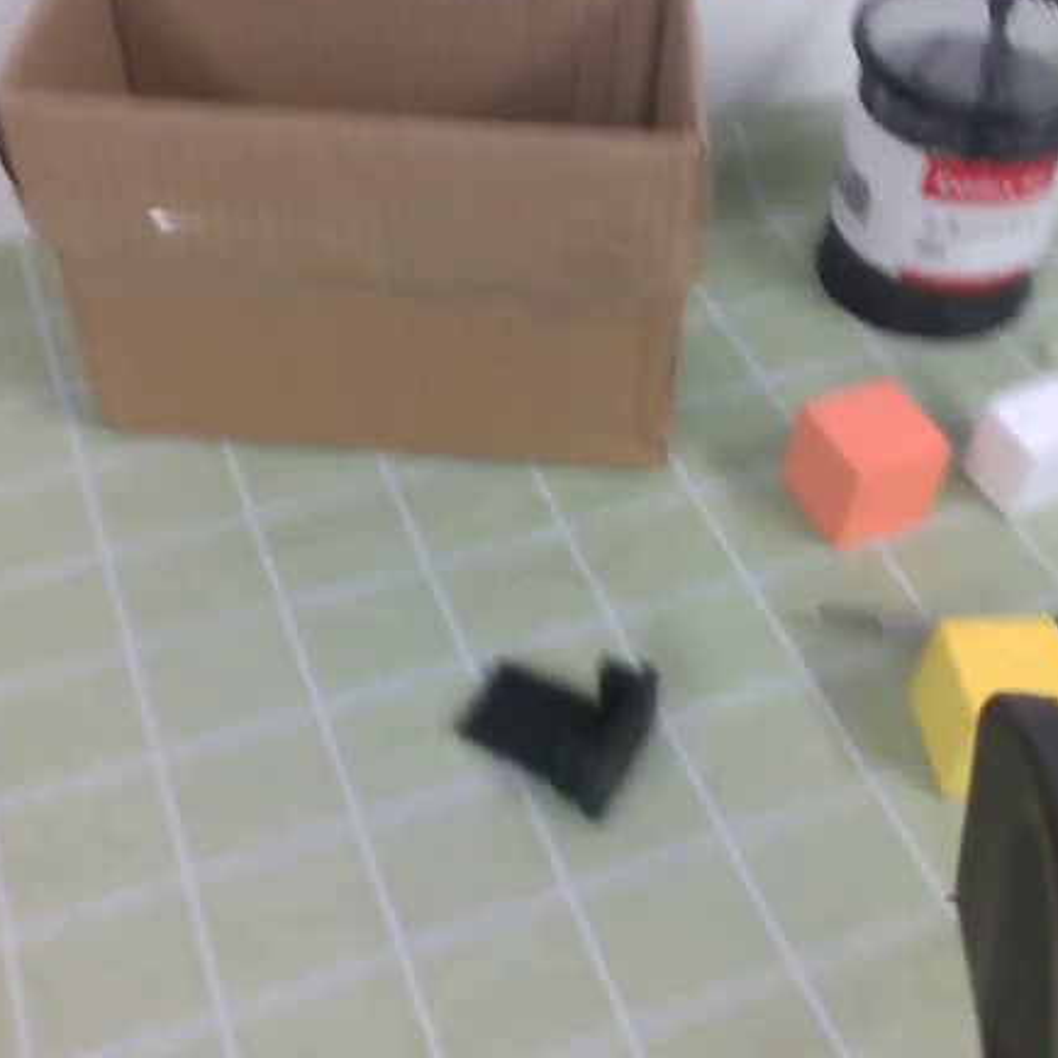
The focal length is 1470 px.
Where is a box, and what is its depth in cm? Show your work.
Pixel: (366, 186)
Edges: (3, 161), (708, 212)
Size in the image = sqrt((708 - 3)^2 + (212 - 161)^2) = 707 px
True size: about 20.2 cm
Depth = focal length * true size / size in the image = 1470 * 20.2 / 707 = 42.0 cm
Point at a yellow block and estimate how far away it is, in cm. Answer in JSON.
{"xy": [978, 656], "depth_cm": 41.9}
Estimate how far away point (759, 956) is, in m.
0.397
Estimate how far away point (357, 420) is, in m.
0.501
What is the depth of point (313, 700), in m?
0.447
